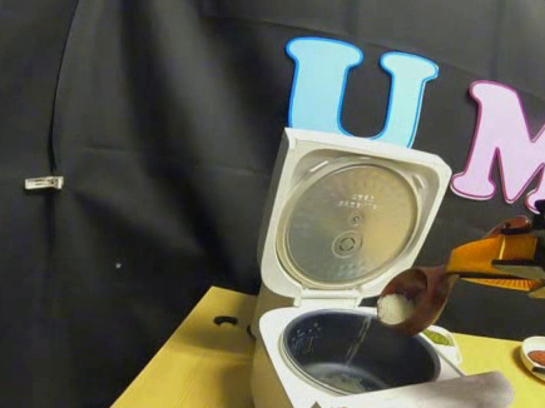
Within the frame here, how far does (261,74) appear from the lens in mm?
821

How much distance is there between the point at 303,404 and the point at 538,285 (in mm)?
262

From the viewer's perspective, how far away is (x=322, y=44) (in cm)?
79.7

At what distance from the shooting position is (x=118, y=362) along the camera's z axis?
36.83 inches

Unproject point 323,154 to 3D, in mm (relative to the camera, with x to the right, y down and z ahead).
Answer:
(58, -64, 447)

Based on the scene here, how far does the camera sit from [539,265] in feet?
0.97

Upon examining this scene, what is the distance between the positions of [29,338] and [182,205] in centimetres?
52.1

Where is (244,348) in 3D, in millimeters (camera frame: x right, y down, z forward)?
(-43, 278, 636)

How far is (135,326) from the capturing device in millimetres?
942

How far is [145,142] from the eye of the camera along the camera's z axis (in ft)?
2.81

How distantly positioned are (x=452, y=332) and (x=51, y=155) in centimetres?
105.5

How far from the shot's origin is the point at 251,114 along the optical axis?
2.753ft

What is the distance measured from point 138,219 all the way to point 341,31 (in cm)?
65.9

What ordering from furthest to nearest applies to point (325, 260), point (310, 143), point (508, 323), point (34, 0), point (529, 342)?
point (508, 323)
point (529, 342)
point (34, 0)
point (325, 260)
point (310, 143)

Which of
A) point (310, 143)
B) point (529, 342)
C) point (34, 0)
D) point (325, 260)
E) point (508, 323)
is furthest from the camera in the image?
point (508, 323)

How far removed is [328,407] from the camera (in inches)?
11.02

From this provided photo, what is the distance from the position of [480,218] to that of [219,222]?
1.958 ft

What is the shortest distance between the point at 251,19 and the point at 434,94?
0.43m

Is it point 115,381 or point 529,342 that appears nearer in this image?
point 529,342

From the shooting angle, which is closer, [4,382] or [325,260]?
[325,260]

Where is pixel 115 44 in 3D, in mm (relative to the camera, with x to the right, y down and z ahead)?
(-347, -425, 805)

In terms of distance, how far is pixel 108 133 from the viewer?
83.5cm

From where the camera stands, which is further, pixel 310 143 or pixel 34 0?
pixel 34 0
